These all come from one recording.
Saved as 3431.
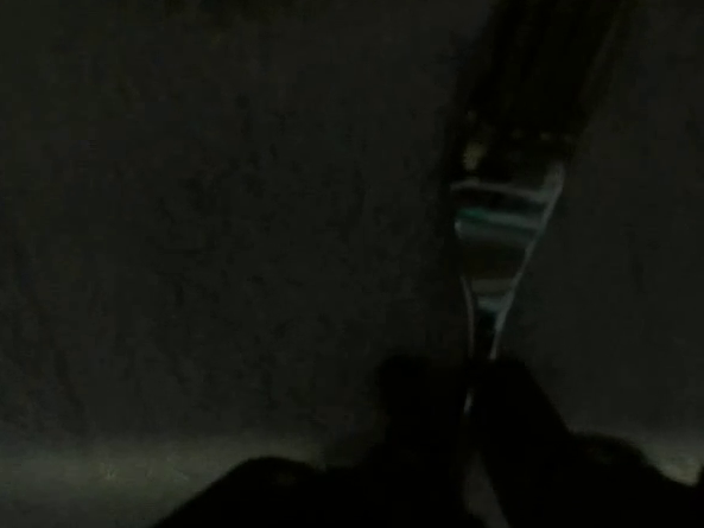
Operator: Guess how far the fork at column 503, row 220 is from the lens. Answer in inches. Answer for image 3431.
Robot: 6.2 inches
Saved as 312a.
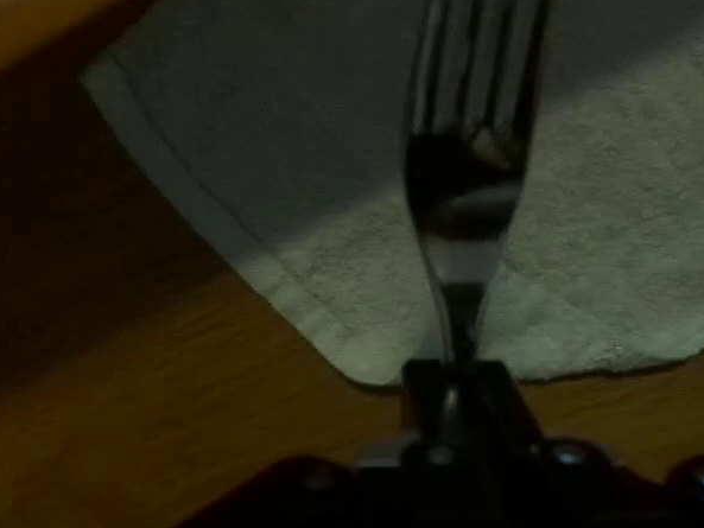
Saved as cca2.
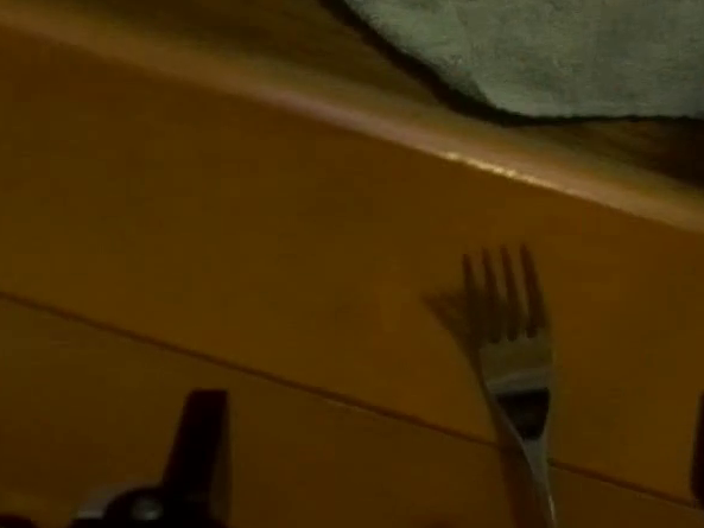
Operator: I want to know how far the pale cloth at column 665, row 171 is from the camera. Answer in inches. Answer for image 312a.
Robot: 12.9 inches
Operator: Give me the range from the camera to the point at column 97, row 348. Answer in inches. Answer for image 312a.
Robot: 13.8 inches
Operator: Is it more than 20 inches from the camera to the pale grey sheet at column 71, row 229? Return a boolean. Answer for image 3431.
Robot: false
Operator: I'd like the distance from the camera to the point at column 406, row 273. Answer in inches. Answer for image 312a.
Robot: 13.4 inches
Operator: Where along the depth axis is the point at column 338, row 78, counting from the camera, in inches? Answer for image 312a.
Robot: 12.3 inches
